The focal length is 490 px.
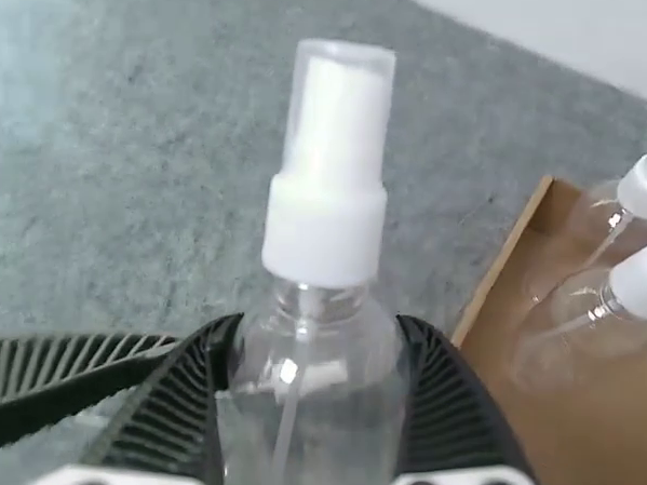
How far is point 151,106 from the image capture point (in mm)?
437

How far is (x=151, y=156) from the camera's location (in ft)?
1.334

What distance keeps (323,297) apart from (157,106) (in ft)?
1.257

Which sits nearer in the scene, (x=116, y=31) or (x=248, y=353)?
(x=248, y=353)

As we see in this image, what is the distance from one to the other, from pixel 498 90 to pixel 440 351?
0.416 m

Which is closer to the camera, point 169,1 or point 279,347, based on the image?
point 279,347

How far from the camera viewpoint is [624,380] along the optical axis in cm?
33.3

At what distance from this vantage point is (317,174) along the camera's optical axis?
0.100 metres

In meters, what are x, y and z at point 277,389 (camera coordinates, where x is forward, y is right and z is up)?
(0.113, -0.011, -0.034)

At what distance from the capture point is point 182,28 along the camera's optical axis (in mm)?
495

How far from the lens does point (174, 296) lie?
13.15 inches

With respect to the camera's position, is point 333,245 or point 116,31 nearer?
point 333,245

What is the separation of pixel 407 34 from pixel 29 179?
1.234 feet

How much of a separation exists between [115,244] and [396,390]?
0.297 m

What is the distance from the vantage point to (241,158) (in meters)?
0.407

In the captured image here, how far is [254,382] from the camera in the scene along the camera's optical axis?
0.376ft

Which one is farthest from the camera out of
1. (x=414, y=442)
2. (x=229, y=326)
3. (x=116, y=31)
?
(x=116, y=31)

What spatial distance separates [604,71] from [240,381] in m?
0.497

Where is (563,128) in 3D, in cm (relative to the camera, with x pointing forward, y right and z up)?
(44.0, 21.9, 10.5)

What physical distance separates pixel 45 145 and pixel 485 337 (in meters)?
0.376

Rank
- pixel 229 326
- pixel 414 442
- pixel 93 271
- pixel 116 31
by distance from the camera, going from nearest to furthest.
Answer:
1. pixel 414 442
2. pixel 229 326
3. pixel 93 271
4. pixel 116 31

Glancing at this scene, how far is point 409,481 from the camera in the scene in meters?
0.077

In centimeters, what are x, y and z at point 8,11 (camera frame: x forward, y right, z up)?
(48.9, -31.1, 22.8)
